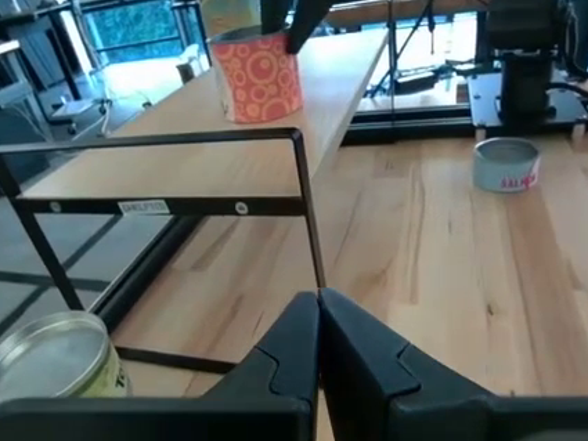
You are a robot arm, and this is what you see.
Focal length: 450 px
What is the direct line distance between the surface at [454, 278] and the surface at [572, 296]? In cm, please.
About 8.2 cm

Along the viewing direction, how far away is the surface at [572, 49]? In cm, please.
About 51.9 cm

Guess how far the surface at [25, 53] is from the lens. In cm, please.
About 344.4 cm

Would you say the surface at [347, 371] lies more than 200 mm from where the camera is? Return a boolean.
False

